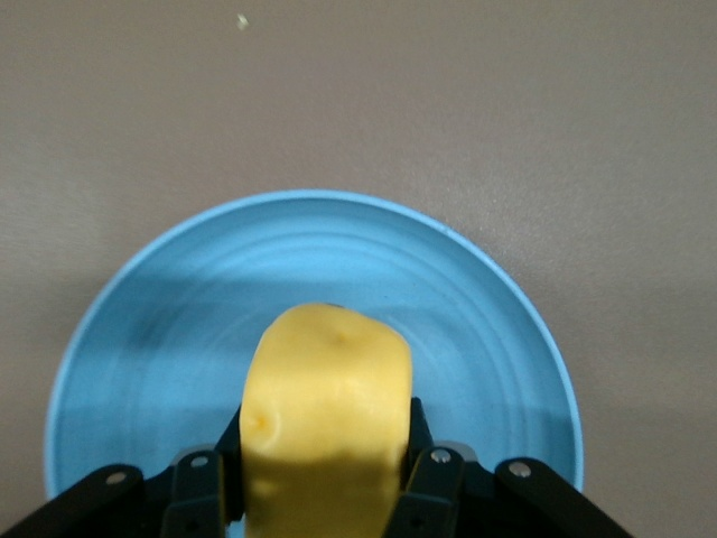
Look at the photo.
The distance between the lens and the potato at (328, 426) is 0.120 m.
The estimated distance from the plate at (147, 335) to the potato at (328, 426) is 0.093 m.
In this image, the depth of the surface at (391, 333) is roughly 0.146 m.
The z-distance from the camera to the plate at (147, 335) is 0.170 m.
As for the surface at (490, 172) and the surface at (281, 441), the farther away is the surface at (490, 172).
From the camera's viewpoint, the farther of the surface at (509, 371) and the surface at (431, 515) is the surface at (509, 371).
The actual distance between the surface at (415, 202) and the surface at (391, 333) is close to 0.061 m.
